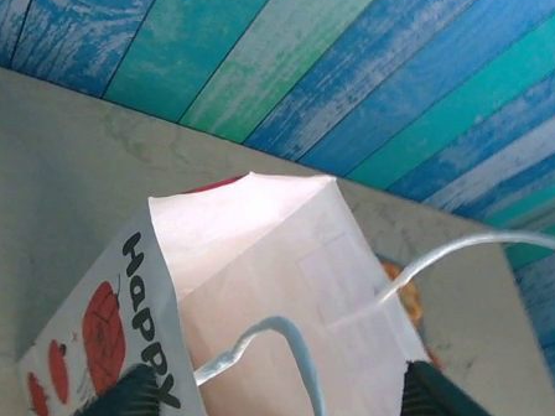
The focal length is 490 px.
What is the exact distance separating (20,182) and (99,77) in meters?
0.16

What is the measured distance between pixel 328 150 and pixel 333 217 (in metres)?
0.45

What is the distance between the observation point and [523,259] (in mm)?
989

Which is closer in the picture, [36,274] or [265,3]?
[36,274]

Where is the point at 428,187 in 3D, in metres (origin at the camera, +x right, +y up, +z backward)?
(0.258, 0.035, -0.832)

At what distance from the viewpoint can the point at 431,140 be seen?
2.355ft

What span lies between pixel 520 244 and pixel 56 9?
925 mm

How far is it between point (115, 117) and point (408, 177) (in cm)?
47.6

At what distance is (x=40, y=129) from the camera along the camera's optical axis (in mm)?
465

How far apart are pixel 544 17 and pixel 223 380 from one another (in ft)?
1.72

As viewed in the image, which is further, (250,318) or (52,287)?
(52,287)

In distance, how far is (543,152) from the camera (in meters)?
0.79

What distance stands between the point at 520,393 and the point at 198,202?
756mm

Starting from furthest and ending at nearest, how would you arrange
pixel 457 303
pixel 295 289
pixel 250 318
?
pixel 457 303, pixel 250 318, pixel 295 289

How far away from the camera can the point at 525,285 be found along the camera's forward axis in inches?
38.32

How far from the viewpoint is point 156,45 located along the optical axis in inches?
19.84

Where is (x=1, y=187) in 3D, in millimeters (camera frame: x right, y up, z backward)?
(-239, 18, -416)

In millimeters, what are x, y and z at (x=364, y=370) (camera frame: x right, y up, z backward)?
(48, -89, -263)

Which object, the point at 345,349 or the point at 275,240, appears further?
the point at 275,240

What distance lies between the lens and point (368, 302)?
25.2 cm

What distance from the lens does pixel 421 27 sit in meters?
0.54

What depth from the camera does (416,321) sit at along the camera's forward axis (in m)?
0.65

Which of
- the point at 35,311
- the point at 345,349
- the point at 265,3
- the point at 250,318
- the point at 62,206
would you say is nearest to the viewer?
the point at 345,349
